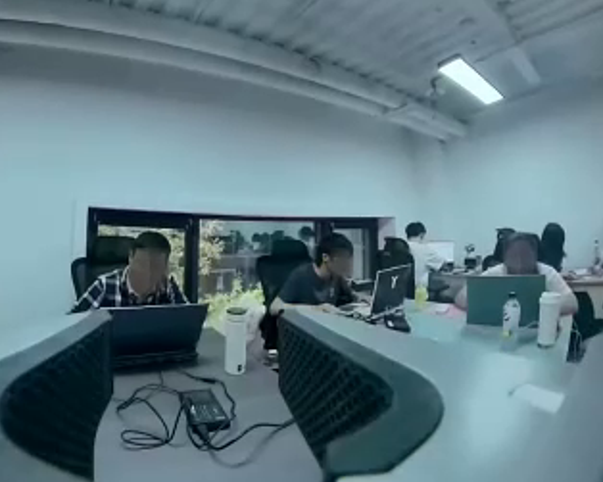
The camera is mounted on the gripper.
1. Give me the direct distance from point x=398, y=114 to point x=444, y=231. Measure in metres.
About 1.770 metres.
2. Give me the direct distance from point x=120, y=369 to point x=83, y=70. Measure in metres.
About 2.153 metres.
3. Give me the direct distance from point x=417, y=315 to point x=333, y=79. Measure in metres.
About 1.733 metres.
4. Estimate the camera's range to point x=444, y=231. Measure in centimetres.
I'd estimate 399.5 centimetres.
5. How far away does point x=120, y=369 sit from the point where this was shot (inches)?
30.8 inches or so.
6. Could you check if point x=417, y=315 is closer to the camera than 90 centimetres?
Nope
